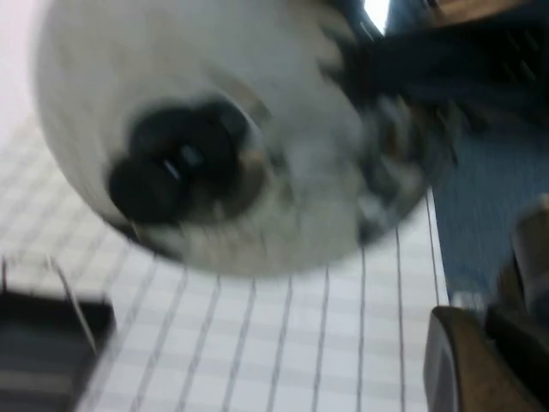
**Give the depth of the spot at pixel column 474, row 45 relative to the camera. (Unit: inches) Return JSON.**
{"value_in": 7.6}

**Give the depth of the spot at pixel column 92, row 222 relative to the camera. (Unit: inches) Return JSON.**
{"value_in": 27.5}

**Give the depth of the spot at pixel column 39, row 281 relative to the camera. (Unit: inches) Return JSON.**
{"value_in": 24.3}

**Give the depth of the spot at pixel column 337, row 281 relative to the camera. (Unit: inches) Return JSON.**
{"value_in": 24.1}

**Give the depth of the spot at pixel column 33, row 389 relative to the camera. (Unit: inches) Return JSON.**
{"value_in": 20.1}

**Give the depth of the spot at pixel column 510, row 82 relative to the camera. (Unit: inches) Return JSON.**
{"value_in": 7.8}

